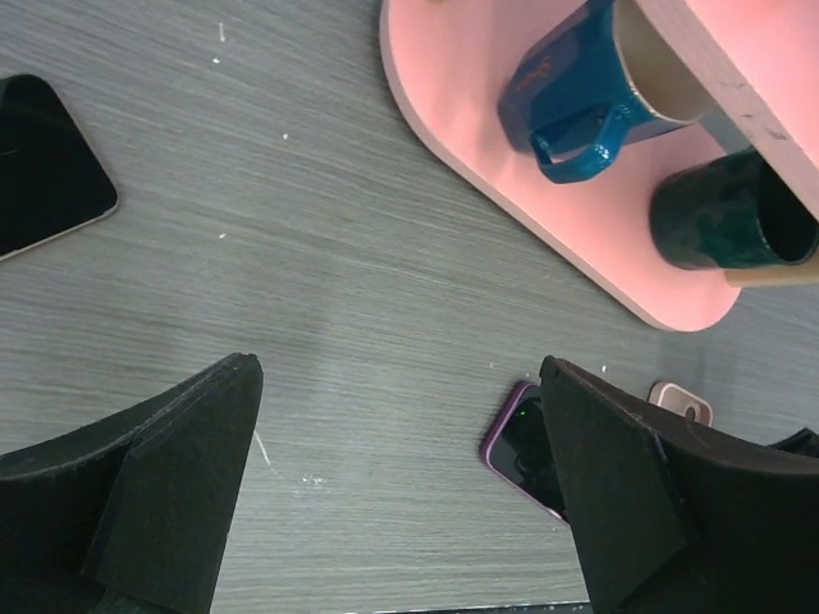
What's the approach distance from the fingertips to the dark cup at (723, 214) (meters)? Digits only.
0.187

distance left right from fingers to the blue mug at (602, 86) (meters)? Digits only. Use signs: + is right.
0.100

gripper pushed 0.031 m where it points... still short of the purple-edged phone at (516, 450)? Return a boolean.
true

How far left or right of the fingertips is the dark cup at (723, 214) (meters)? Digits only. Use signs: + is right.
0.221

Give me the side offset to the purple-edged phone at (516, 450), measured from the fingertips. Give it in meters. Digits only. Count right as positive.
0.081

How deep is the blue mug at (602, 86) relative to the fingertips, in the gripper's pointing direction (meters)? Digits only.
0.161

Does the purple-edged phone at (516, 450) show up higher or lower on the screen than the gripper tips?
lower

